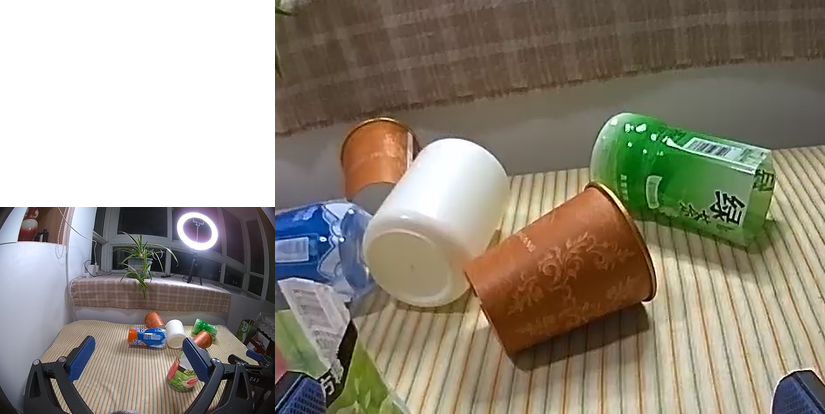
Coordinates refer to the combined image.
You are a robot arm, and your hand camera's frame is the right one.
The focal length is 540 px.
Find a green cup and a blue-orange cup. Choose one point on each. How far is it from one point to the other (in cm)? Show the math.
Green cup: at (687, 176), depth ≈ 33.3 cm
Blue-orange cup: at (289, 249), depth ≈ 31.5 cm
Difference across the image ≈ 25.7 cm
Depth difference = 33.3 - 31.5 = 1.8 cm
Straight-line distance = √(difference across the image² + depth difference²) = √(25.7² + 1.8²) = 25.8 cm
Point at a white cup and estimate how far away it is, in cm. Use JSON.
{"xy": [436, 233], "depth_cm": 29.9}
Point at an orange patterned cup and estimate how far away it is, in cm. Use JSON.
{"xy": [564, 281], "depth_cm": 26.5}
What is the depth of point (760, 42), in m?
0.436
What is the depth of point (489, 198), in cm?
34.7
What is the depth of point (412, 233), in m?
0.297
